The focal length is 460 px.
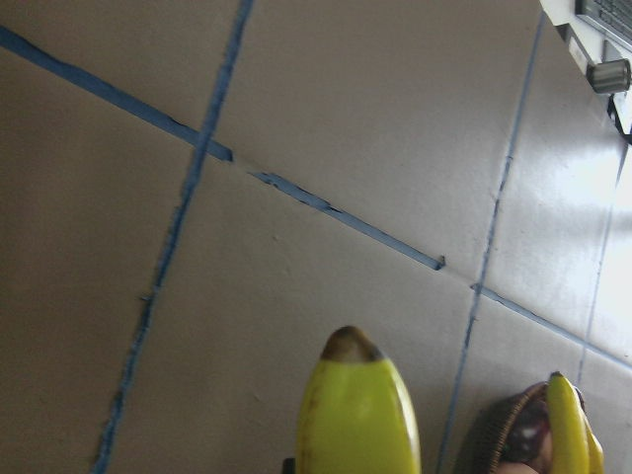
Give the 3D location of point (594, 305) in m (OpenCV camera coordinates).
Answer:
(0.369, 0.088, 0.607)

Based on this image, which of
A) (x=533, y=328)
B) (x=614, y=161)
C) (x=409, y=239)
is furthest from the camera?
(x=614, y=161)

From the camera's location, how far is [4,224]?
0.233 meters

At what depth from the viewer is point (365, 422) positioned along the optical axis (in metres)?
0.130

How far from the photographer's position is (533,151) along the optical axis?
19.98 inches

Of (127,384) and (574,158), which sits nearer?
(127,384)

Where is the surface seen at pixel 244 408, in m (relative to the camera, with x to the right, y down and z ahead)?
(-0.050, 0.116, 0.316)

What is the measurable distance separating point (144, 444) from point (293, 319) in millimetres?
124

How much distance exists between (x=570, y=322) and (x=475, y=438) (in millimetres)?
208

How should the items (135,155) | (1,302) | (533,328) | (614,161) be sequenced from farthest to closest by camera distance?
(614,161) > (533,328) > (135,155) > (1,302)

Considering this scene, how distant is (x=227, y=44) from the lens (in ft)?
0.976

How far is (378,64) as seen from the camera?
37.2 cm

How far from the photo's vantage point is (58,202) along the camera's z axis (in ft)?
0.810

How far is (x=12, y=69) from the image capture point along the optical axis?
0.760ft

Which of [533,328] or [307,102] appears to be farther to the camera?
[533,328]

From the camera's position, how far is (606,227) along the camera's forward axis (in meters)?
0.618

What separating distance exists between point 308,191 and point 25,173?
0.580ft

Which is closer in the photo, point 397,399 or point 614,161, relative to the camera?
point 397,399

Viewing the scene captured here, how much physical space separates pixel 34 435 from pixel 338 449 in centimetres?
20.2

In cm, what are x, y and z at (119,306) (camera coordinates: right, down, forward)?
(-11.4, 3.9, 26.7)

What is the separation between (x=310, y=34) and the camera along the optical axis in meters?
0.333

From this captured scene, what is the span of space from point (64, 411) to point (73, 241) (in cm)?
9.4

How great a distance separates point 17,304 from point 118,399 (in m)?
0.078
